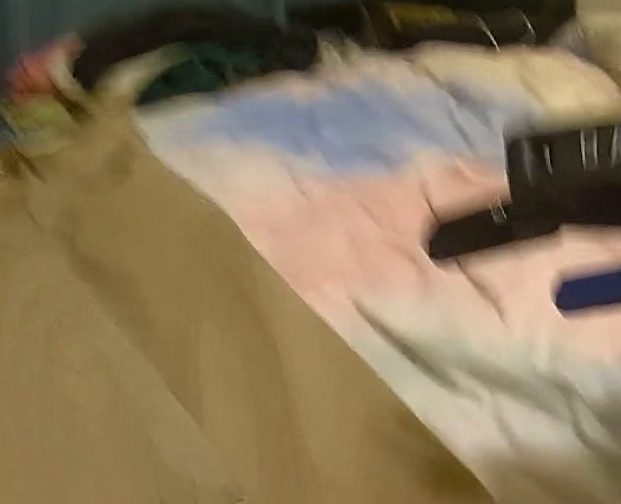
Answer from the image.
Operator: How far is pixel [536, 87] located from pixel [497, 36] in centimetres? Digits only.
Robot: 78
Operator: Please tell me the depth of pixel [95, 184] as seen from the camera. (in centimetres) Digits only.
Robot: 56
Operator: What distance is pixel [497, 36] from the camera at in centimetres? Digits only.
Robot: 145
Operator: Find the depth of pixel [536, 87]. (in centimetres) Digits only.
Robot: 77
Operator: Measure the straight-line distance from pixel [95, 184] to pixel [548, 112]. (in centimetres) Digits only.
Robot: 50
